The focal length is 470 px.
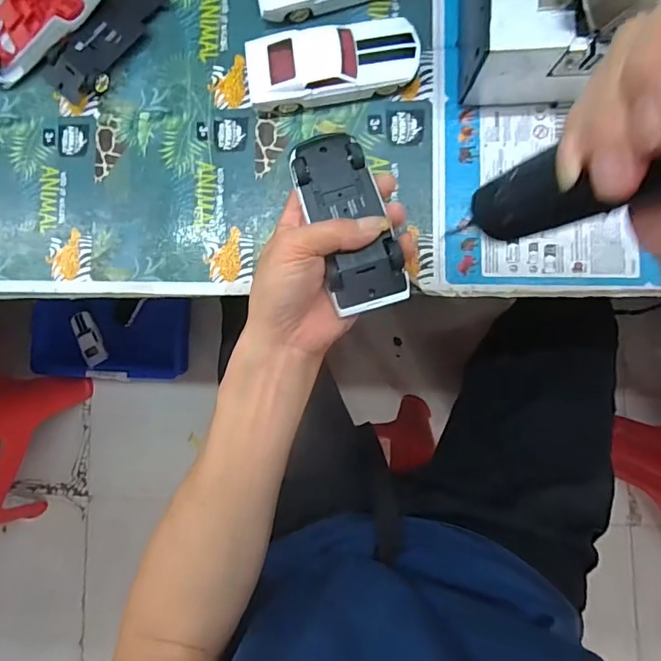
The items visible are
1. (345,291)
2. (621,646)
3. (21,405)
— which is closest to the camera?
(345,291)

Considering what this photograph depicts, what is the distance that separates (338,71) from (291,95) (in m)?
0.04

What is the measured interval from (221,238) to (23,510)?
1.03m

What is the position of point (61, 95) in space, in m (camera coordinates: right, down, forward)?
(-0.231, -0.203, 0.366)

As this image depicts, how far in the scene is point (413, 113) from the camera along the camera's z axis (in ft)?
1.21

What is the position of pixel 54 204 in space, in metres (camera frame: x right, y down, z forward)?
(-0.242, -0.111, 0.381)

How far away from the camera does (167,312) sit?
3.653ft

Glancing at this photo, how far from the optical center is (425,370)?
3.628 ft

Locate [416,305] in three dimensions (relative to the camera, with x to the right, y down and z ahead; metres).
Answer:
(0.184, -0.064, 1.078)

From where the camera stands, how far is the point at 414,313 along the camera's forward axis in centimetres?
108.4

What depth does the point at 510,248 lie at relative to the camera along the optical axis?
1.213 feet

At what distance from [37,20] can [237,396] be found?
0.35m

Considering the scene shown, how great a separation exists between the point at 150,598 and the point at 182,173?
321 mm

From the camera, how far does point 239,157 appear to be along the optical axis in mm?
374

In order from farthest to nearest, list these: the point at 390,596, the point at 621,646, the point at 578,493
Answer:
the point at 621,646 → the point at 578,493 → the point at 390,596

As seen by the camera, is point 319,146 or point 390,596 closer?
point 319,146

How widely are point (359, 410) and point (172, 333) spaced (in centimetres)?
48.5

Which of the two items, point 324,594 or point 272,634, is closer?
point 272,634

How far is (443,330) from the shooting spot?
1070mm

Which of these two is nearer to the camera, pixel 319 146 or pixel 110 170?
pixel 319 146

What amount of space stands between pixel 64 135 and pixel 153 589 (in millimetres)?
370

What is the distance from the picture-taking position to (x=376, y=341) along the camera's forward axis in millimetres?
1120

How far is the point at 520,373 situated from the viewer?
0.57m
